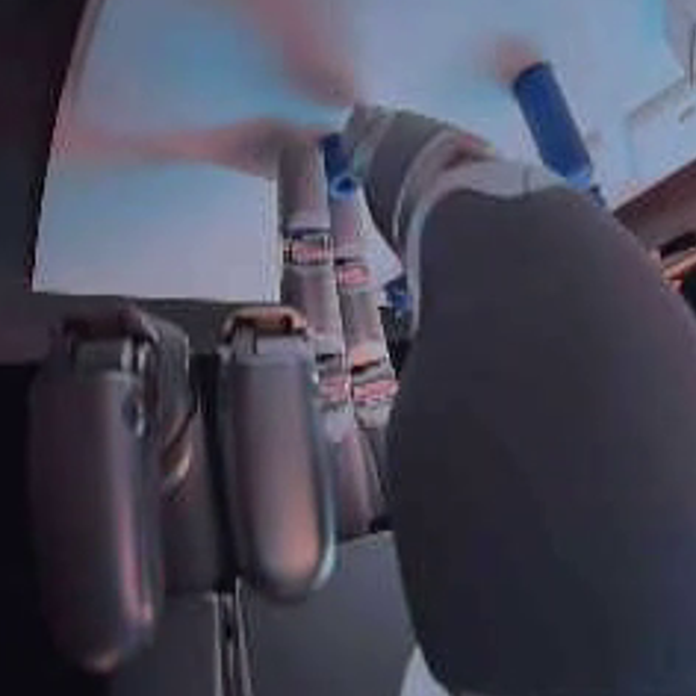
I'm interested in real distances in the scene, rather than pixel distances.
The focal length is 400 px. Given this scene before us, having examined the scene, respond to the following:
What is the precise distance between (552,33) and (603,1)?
22mm

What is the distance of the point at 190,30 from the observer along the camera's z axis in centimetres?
8.6

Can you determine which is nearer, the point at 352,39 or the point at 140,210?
the point at 352,39

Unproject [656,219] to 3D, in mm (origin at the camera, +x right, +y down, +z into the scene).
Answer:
(384, -125, 383)

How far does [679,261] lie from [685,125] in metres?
1.578

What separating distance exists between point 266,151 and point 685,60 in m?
0.176

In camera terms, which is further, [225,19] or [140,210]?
[140,210]

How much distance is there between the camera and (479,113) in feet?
0.467

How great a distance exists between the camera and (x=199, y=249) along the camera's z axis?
0.593 ft

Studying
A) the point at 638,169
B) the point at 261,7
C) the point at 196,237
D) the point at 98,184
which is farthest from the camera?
the point at 638,169

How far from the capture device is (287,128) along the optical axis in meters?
0.127

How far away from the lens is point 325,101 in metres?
0.121

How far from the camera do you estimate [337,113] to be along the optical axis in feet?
0.416

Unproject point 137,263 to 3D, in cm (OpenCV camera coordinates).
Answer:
(-10.0, -2.9, 17.4)

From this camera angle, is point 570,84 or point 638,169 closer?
point 570,84

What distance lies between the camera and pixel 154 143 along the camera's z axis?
11.5 centimetres

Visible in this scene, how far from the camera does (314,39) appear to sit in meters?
0.098

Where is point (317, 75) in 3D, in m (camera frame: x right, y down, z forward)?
(-0.012, -0.066, 0.110)

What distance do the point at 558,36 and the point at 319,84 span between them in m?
0.089

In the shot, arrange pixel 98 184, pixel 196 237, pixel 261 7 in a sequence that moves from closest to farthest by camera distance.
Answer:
pixel 261 7 < pixel 98 184 < pixel 196 237

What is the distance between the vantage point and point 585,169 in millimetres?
103

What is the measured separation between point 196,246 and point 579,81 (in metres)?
0.183

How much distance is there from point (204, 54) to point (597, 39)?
0.141 metres
